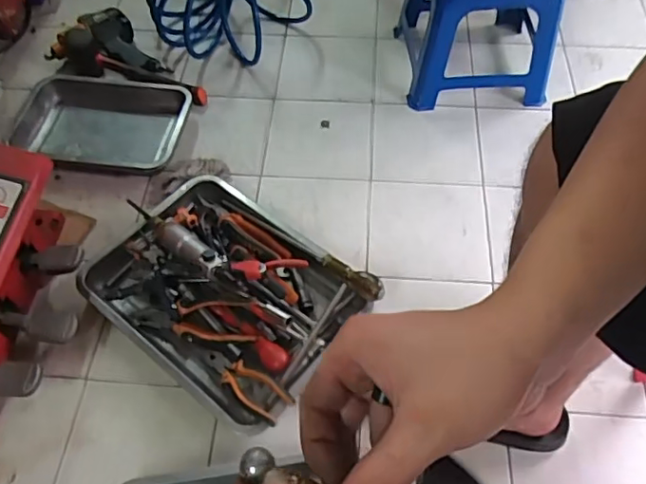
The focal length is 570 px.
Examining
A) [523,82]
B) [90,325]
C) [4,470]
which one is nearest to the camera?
[4,470]

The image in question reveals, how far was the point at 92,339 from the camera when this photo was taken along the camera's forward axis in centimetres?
86.9

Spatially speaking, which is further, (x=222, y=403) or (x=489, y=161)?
(x=489, y=161)

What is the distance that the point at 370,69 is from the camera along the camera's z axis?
123.4 cm

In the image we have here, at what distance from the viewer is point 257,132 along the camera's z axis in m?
1.11

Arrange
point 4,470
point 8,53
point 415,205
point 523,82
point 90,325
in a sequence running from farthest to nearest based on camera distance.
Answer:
point 8,53
point 523,82
point 415,205
point 90,325
point 4,470

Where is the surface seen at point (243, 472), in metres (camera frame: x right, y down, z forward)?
(-0.038, 0.110, 0.272)

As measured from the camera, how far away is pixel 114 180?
1056 mm

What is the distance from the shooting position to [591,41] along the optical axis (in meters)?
1.44

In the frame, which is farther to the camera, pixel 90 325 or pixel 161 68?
pixel 161 68

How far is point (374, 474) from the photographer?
9.32 inches

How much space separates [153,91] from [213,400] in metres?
0.65

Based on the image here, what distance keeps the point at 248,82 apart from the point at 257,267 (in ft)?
1.72

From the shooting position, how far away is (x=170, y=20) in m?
1.29

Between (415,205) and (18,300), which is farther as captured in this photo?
(415,205)

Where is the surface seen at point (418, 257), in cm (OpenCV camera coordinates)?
(15.8, 2.6, 94.6)

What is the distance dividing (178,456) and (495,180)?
27.85 inches

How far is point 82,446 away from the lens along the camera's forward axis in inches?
31.36

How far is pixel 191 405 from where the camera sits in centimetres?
81.5

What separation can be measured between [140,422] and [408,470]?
665 mm

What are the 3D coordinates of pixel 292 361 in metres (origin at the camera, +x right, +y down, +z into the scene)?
(-0.042, 0.164, 0.786)

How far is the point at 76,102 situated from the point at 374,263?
683mm

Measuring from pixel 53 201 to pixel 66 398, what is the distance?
1.259ft
